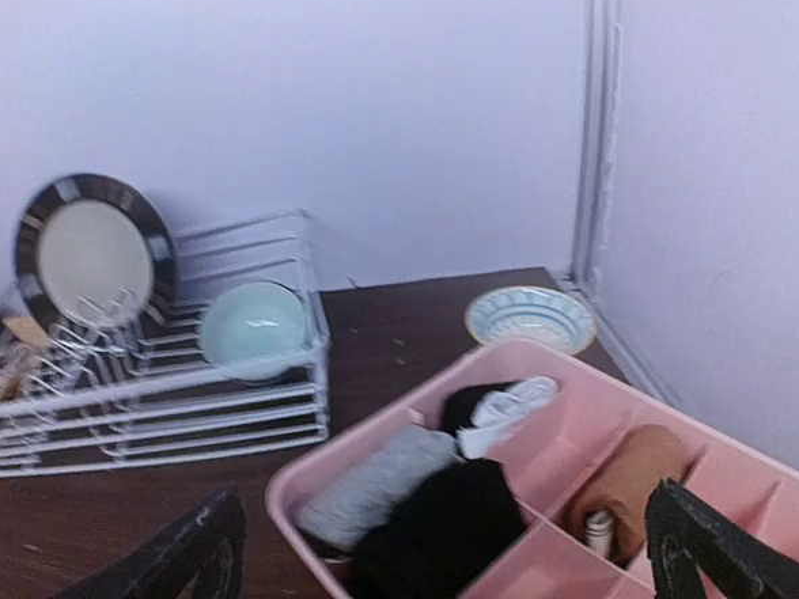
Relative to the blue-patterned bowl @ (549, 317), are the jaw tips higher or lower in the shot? lower
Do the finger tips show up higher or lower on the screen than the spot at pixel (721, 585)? higher
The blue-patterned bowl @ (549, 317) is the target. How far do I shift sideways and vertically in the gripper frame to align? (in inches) right by 4.5 inches, down by 5.9 inches
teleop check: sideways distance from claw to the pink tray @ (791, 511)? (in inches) right by 9.3 inches
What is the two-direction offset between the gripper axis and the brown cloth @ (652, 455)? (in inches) right by 5.3 inches, down by 5.0 inches
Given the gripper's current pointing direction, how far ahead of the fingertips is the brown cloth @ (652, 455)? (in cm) 12.9 centimeters
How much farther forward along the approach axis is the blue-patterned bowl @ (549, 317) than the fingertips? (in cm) 35.8 centimeters
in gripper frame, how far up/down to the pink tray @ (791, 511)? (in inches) down by 5.9 inches
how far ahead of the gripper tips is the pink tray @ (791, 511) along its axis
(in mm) 74 millimeters
